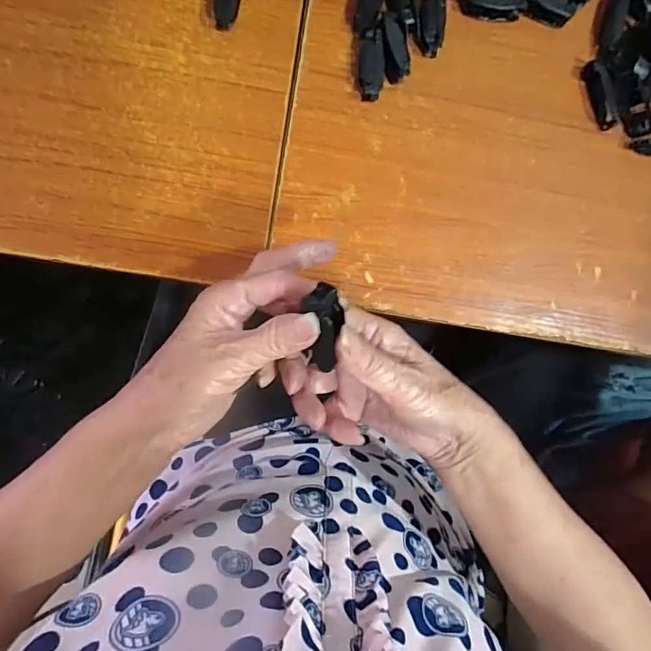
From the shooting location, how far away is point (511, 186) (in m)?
0.395

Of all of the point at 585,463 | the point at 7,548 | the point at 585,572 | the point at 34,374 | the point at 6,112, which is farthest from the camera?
the point at 34,374

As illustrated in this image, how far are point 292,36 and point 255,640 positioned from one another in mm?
403

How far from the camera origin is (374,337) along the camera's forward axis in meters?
0.286

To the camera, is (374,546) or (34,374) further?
(34,374)

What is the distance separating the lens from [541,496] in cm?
30.5

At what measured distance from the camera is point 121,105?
362 millimetres

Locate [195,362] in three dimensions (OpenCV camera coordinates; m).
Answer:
(-0.069, 0.019, 0.249)

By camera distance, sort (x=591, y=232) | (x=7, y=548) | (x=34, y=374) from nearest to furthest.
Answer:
1. (x=7, y=548)
2. (x=591, y=232)
3. (x=34, y=374)

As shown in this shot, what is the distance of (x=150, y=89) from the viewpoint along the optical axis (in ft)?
1.197

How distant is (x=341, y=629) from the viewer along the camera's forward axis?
24.2cm

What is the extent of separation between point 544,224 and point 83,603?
16.44 inches

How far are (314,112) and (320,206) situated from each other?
0.074m

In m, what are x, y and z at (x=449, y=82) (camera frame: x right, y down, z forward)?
(0.102, -0.200, 0.389)

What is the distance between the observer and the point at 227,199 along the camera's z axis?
369 millimetres

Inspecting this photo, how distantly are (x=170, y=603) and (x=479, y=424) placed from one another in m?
0.202

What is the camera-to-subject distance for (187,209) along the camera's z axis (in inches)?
14.45

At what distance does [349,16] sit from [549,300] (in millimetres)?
281

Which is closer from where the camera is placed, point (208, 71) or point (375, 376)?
point (375, 376)

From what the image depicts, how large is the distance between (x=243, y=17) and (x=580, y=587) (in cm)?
47.0

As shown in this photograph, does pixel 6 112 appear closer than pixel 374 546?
No

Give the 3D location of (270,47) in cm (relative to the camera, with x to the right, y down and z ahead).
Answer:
(-4.3, -21.8, 37.0)

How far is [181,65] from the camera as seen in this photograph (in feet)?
1.205
